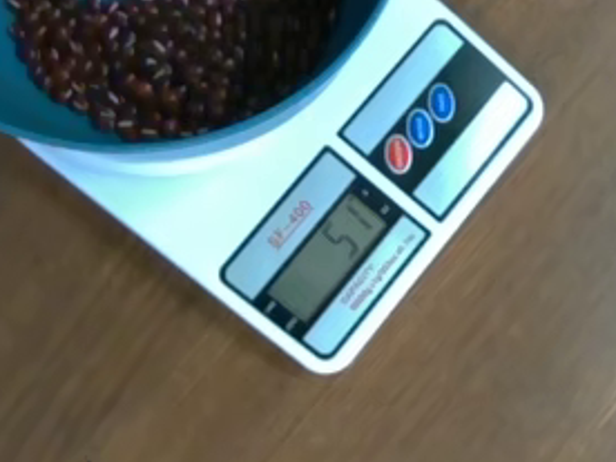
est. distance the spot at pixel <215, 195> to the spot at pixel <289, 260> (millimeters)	38
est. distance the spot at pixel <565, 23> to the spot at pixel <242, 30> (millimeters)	149
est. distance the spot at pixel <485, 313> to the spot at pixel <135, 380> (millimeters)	147
